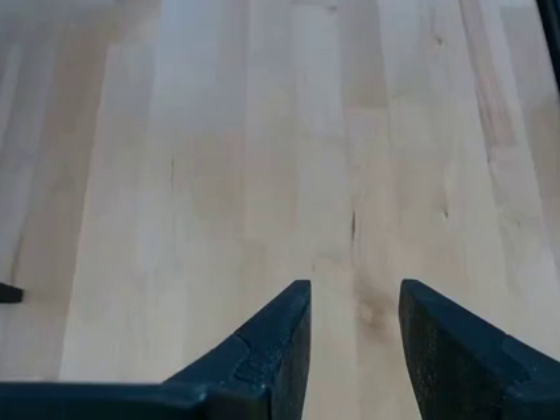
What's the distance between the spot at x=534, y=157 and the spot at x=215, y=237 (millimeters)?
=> ~319 millimeters
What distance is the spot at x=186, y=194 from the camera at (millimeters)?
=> ~393 millimeters
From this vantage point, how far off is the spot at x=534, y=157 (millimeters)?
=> ~406 millimeters
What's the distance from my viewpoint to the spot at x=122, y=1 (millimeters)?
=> ~468 millimeters
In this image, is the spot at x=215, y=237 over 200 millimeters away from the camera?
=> yes
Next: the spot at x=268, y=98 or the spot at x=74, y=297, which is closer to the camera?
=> the spot at x=74, y=297
